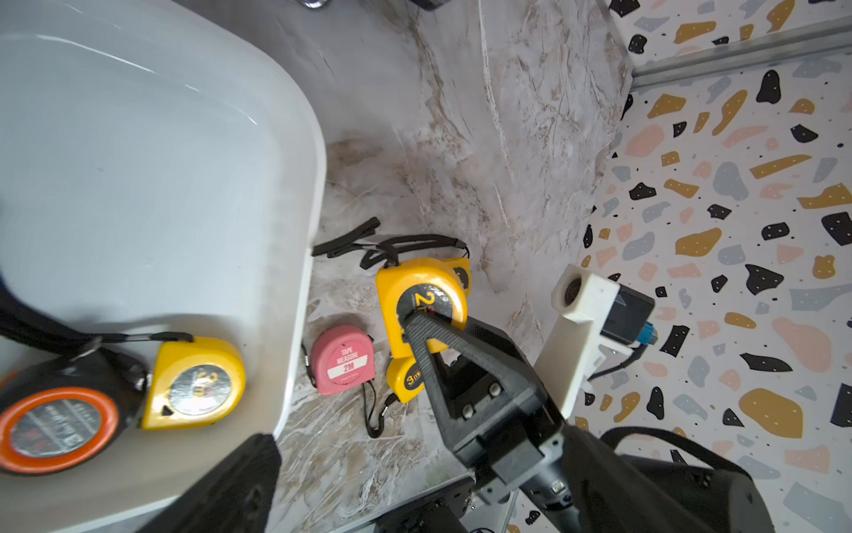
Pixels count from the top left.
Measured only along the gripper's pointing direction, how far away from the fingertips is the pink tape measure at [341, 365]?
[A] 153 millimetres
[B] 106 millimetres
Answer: A
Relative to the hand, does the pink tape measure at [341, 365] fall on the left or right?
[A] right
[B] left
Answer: B
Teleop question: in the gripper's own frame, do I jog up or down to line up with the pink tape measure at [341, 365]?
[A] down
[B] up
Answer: A
